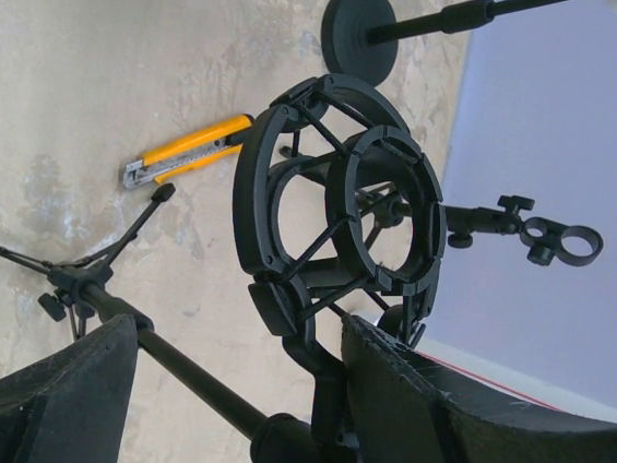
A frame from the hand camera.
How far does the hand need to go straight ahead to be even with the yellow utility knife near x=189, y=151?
258 mm
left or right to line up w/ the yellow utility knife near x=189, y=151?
left
